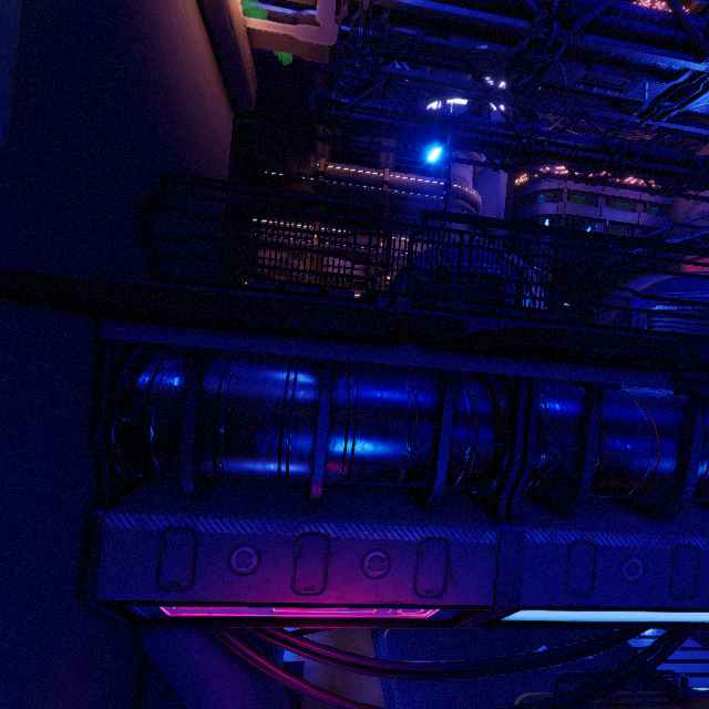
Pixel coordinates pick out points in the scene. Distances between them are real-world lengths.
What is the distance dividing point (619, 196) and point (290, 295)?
53.2m

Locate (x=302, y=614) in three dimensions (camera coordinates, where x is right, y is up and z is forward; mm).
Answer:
(-725, -3658, 4992)

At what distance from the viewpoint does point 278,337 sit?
398 centimetres

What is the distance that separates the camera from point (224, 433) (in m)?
4.23

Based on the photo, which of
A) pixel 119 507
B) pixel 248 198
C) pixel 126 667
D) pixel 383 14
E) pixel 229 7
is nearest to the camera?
pixel 119 507

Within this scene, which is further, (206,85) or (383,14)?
(383,14)

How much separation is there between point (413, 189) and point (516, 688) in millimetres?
29474

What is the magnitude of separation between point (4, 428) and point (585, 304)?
611cm

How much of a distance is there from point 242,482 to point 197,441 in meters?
1.33

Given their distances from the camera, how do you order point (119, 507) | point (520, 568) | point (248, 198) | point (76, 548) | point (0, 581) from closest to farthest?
point (0, 581)
point (76, 548)
point (119, 507)
point (520, 568)
point (248, 198)

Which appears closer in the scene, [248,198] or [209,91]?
[209,91]

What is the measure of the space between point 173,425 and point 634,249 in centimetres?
3680

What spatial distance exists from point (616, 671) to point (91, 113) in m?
10.6

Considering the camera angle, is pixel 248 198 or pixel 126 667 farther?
pixel 248 198

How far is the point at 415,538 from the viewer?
4344mm

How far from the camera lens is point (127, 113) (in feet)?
13.0

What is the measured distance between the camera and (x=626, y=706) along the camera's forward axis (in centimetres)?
1359

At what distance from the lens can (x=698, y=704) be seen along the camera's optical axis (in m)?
14.0

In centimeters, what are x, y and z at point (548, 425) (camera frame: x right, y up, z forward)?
(260, -95, 473)

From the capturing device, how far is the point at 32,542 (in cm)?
312

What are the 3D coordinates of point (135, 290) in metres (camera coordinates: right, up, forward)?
(-1.08, 0.31, 1.75)

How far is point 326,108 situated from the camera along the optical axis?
16.6 metres

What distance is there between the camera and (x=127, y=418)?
4059 mm
